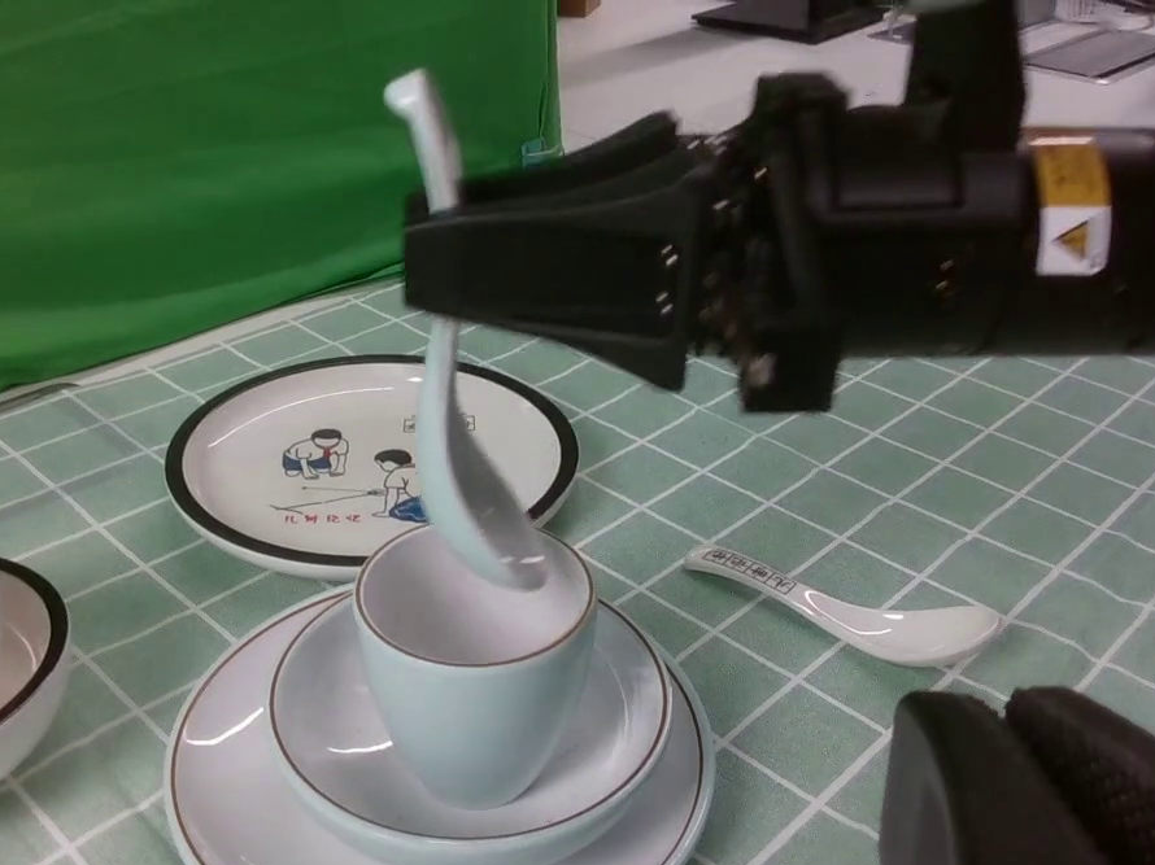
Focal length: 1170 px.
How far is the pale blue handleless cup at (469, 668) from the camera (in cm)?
34.6
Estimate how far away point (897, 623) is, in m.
0.47
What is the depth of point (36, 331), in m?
0.63
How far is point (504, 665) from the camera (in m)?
0.32
